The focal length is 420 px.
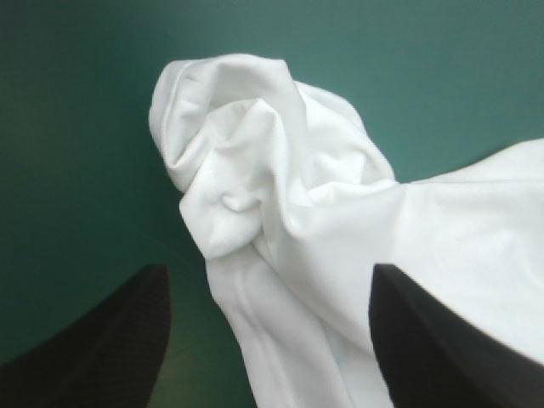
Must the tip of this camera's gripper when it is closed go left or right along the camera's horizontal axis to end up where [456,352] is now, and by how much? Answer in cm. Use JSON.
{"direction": "right", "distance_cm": 3.1}

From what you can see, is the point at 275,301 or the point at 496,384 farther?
the point at 275,301

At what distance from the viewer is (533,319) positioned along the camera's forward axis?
0.767 feet

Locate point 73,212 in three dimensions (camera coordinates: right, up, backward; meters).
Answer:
(-0.114, -0.017, -0.247)

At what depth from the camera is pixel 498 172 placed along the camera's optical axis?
0.236 m

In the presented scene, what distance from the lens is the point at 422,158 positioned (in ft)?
0.778

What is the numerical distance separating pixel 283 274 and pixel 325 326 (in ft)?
0.135

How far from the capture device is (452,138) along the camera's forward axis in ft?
0.774

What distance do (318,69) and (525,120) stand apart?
0.117m

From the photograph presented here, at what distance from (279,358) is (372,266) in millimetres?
75

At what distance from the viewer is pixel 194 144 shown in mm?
214

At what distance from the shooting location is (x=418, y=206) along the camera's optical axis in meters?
0.237

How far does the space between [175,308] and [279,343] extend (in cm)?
6.3

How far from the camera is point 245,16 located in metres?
0.241

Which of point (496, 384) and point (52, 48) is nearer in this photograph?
point (496, 384)

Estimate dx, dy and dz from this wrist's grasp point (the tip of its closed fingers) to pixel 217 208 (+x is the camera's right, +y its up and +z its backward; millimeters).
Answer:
(-28, 18, -97)

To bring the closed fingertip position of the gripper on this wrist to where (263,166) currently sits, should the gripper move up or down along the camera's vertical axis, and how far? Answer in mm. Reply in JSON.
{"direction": "up", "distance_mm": 40}

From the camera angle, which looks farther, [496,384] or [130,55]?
[130,55]

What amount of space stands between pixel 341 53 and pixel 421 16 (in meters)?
0.048

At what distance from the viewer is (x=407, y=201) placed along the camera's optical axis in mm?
237

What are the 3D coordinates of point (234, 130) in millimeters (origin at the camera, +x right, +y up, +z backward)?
(-18, 28, -219)

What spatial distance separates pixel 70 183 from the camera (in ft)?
0.811

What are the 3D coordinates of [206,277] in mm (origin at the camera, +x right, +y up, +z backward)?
(-36, -55, -244)

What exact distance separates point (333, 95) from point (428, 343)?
176mm

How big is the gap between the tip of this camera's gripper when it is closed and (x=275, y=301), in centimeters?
12.6
